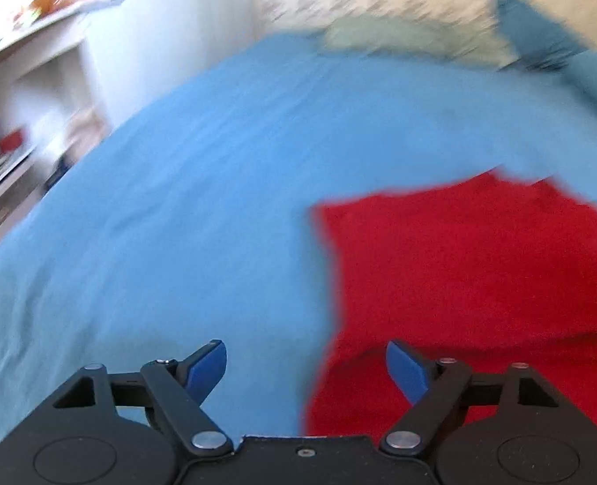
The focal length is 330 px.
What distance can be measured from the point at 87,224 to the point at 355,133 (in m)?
0.36

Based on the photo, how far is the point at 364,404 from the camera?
0.17 meters

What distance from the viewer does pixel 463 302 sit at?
0.686ft

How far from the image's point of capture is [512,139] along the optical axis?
435 mm

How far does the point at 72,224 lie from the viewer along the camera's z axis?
323 mm

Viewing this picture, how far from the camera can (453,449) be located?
0.168ft

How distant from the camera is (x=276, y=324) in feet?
0.70

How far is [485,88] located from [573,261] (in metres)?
0.62

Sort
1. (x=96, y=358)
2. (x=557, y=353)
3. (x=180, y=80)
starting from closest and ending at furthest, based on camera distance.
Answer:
(x=557, y=353) → (x=96, y=358) → (x=180, y=80)

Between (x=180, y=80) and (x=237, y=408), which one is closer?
(x=237, y=408)

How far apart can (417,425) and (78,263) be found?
0.32 metres

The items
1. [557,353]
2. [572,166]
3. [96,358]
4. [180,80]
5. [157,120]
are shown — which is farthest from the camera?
[180,80]

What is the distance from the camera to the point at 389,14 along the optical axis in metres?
1.12

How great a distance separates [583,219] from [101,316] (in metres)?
0.49

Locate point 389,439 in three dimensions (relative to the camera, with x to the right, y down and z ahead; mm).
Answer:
(19, 40, 57)

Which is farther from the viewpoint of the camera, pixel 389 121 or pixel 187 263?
pixel 389 121

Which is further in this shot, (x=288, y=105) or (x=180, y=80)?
(x=180, y=80)

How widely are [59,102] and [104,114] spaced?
0.31m

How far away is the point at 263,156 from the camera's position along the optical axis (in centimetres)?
39.8

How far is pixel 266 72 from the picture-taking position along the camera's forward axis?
73.7 cm

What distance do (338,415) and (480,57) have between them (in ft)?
3.69

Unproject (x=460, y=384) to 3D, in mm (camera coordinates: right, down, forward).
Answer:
(46, 39, 79)

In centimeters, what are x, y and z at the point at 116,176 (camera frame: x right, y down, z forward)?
(-24.6, -9.5, 39.3)
